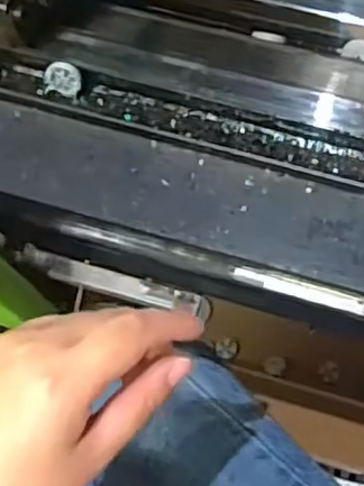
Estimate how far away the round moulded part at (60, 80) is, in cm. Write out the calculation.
Endpoints: (42, 80), (82, 80)
Physical size ~ 3.3 cm
Size in the image = 82 - 42 = 40 px
Focal length ~ 680 px
Distance from the camera = focal length * physical size / size in the image = 680 * 3.3 / 40 = 56.1 cm
